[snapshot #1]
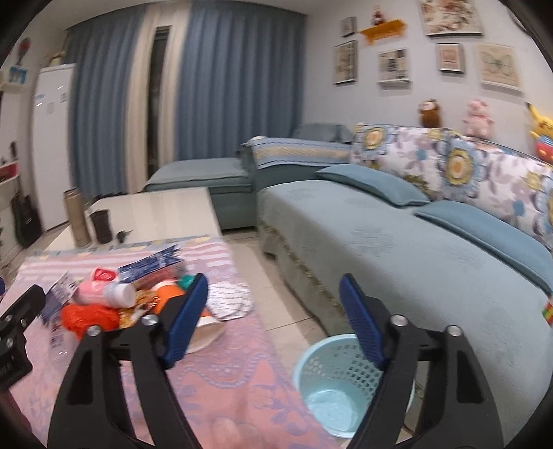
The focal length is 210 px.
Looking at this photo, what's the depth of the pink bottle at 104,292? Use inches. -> around 10 inches
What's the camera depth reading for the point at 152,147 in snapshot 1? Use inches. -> around 80 inches
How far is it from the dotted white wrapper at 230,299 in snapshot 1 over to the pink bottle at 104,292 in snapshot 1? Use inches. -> around 9 inches
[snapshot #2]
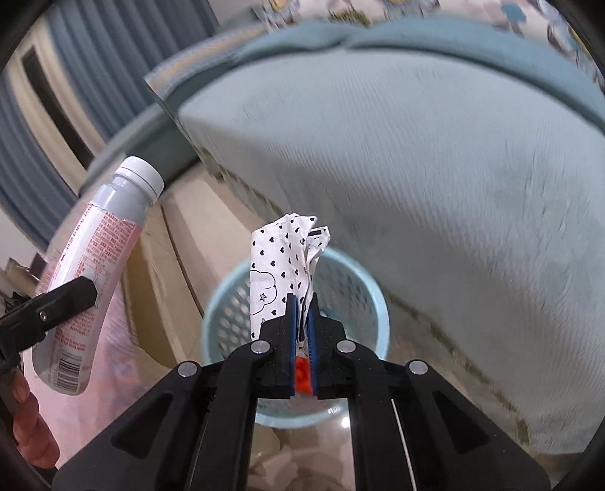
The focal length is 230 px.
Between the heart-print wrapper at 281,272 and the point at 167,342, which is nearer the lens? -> the heart-print wrapper at 281,272
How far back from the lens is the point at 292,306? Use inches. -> around 4 inches
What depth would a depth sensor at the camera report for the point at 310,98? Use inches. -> around 12 inches
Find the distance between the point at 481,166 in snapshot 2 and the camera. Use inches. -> around 6 inches
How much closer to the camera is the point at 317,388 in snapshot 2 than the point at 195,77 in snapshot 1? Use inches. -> 68 inches
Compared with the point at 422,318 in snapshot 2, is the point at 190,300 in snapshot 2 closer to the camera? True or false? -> false
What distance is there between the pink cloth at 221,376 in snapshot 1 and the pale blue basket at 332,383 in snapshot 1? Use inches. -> around 18 inches
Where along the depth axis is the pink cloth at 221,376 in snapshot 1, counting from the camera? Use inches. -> around 8 inches
